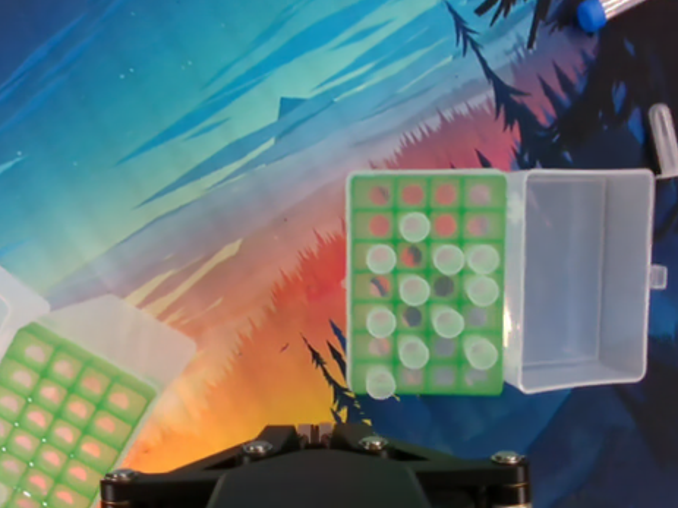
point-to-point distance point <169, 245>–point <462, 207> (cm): 24.0
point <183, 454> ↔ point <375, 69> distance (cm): 32.7
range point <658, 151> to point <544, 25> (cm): 12.2
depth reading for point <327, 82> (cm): 48.4
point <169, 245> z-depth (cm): 49.7
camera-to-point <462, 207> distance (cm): 35.8
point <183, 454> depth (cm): 51.3
